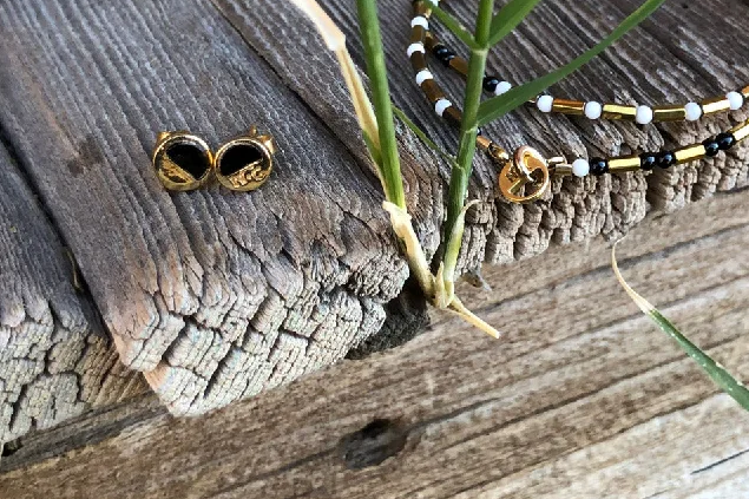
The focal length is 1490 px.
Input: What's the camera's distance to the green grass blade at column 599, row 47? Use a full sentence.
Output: The camera's distance to the green grass blade at column 599, row 47 comes out to 0.206 m.
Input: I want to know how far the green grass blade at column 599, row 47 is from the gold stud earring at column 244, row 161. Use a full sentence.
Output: A string stretched from the green grass blade at column 599, row 47 to the gold stud earring at column 244, row 161 would measure 0.064 m.
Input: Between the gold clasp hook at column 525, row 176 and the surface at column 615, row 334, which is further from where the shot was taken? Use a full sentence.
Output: Of the surface at column 615, row 334 and the gold clasp hook at column 525, row 176, the more remote from the camera is the surface at column 615, row 334.
